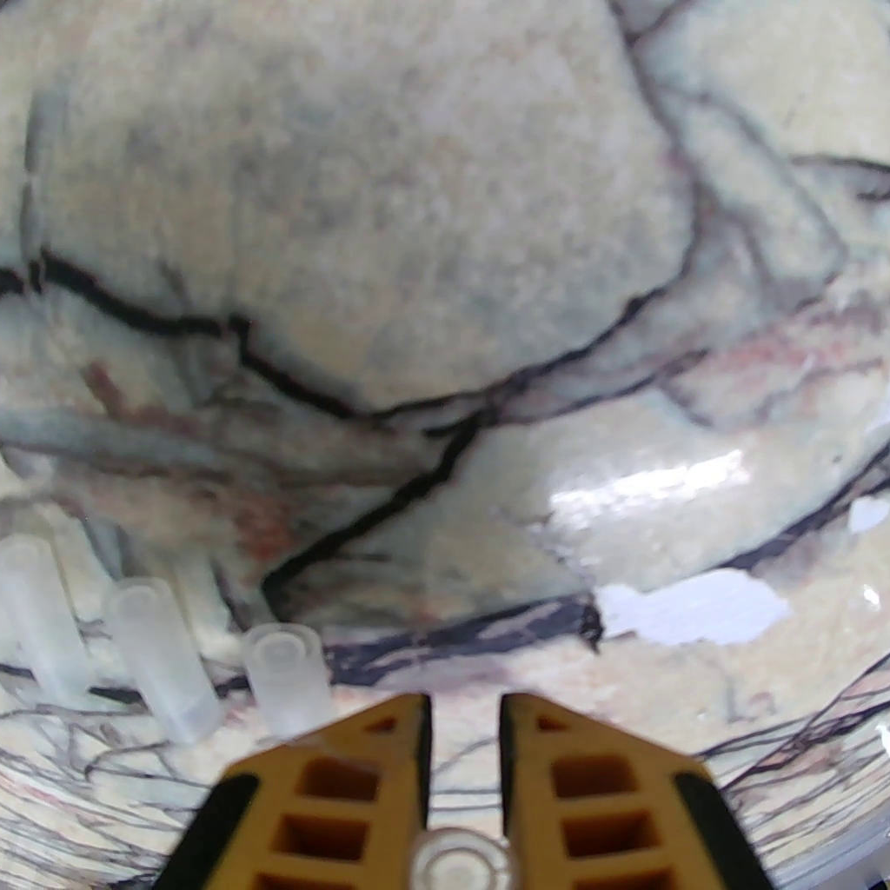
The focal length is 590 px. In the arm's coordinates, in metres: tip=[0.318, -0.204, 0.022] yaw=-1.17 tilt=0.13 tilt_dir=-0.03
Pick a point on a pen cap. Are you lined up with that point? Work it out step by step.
Pen cap: pixel (143, 619)
Spot straight below the gripper: (430, 638)
Gap right in the picture ≈ -0.054 m
Gap up in the picture ≈ 0.009 m
Picture right, in the arm's axes = (cos(yaw), sin(yaw)) = (cos(-1.17), sin(-1.17)) = (0.390, -0.921)
Picture up, in the arm's axes = (-sin(yaw), cos(yaw)) = (0.921, 0.390)
Move = gap right * picture right + gap up * picture up = -0.054 * (0.390, -0.921) + 0.009 * (0.921, 0.390) = (-0.013, 0.053) m
New position = tip + move = (0.318, -0.204) + (-0.013, 0.053) = (0.305, -0.151) m
Distance to move = sqrt((-0.013)^2 + 0.053^2) = 0.055 m
Lined up (within 0.02 m)? 0.055 >= 0.02, so no
